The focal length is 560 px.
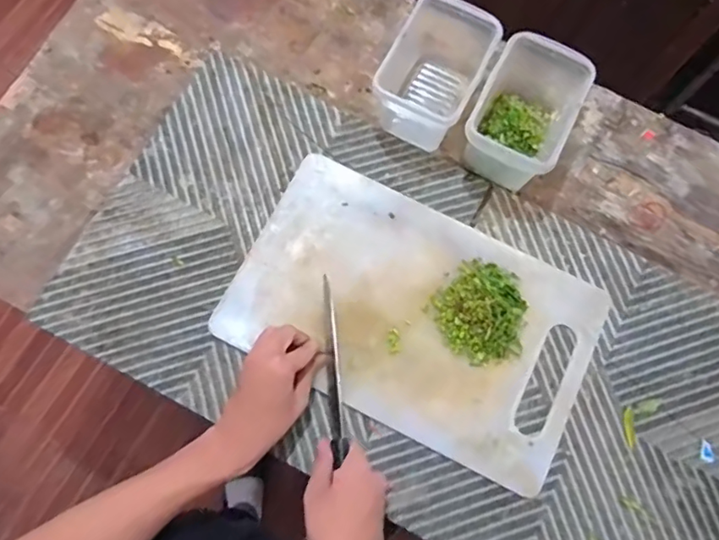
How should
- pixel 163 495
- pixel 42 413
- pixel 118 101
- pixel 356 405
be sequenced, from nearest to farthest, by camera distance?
1. pixel 163 495
2. pixel 356 405
3. pixel 118 101
4. pixel 42 413

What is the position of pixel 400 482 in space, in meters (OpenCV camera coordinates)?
(0.044, 0.226, 0.590)

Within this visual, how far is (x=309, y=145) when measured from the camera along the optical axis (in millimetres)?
690

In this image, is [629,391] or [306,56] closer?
[629,391]

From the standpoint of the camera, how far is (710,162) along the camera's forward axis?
2.306 feet

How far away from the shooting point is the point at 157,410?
150.6 centimetres

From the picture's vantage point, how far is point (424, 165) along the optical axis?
2.236 feet

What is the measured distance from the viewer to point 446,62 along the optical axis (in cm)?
73.3

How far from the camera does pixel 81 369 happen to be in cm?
150.9

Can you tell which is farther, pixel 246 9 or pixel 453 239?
pixel 246 9

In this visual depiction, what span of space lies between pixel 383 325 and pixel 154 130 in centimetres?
37.1

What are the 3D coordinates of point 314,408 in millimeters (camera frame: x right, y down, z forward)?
(-49, 150, 604)

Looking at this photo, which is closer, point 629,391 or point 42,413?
point 629,391

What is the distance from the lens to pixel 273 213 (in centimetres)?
65.3

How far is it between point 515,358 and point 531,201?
0.638ft

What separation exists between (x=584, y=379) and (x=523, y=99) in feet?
1.163

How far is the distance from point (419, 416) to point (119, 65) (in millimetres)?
576

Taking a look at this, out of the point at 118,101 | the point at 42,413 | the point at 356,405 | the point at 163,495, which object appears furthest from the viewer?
the point at 42,413

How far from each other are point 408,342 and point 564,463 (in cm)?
21.1

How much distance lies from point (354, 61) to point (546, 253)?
351mm

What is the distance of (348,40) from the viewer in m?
0.740

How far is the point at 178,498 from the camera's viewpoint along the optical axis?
0.493 meters

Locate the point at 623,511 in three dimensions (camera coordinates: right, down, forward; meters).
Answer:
(0.280, 0.255, 0.587)
